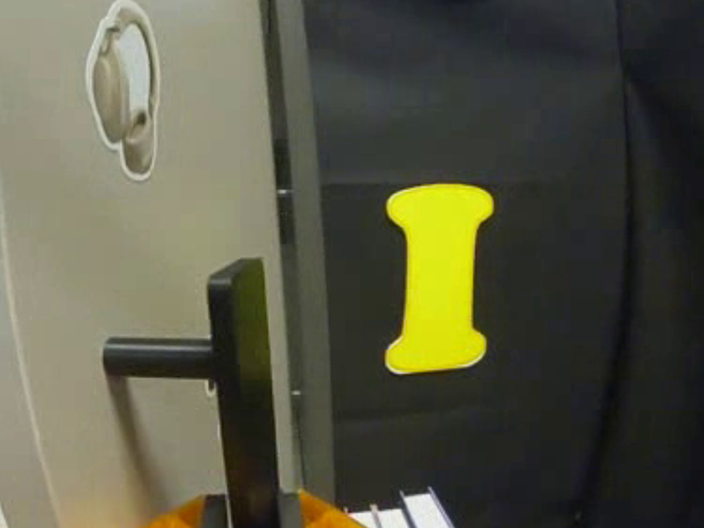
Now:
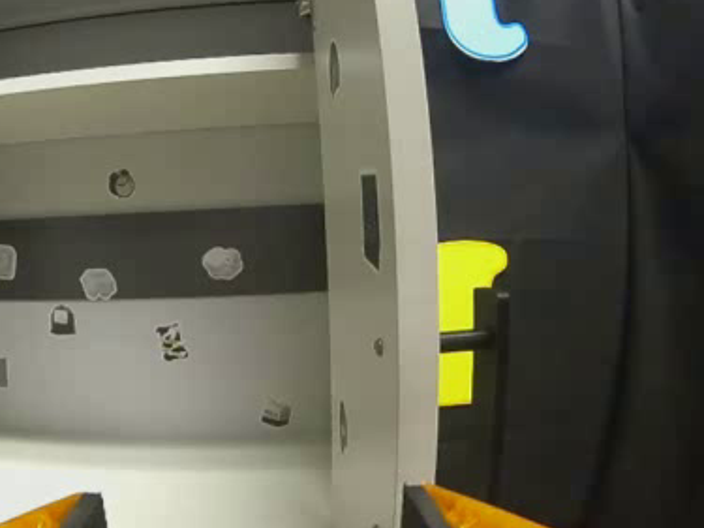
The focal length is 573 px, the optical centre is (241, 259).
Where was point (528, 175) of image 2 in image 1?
[513, 112]
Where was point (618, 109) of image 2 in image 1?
[612, 44]
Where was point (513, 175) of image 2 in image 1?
[497, 111]
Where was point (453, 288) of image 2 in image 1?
[432, 237]
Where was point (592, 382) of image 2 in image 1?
[590, 338]
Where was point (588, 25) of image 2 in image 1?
out of view
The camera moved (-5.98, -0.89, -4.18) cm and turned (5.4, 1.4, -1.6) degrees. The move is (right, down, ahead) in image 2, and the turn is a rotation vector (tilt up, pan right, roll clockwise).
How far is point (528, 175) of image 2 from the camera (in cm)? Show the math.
In image 1: (513, 112)
Lens distortion: too large to triangulate
Depth ≈ 66.5 cm
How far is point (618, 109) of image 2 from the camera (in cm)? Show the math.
In image 1: (612, 44)
Lens distortion: too large to triangulate
Depth ≈ 64.0 cm
